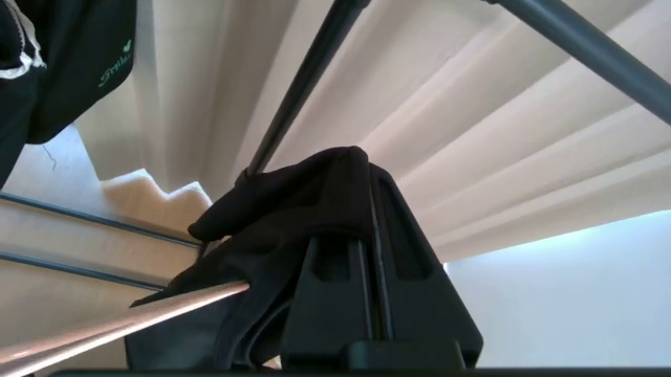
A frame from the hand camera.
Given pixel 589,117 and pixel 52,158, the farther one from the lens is pixel 52,158.
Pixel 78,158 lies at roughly 1.04 m from the camera.
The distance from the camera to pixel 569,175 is 0.75 m.
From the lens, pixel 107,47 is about 0.53 m away.
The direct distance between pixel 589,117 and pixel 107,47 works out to 0.81 m.
